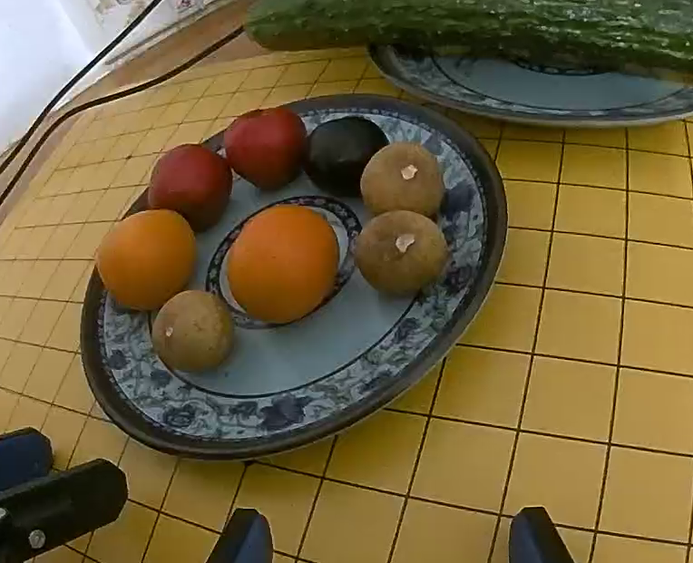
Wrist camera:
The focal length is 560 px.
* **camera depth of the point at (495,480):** 125 millimetres
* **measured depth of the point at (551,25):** 168 millimetres
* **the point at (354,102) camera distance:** 213 millimetres
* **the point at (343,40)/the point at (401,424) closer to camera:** The point at (401,424)
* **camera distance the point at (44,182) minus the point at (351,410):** 173 millimetres
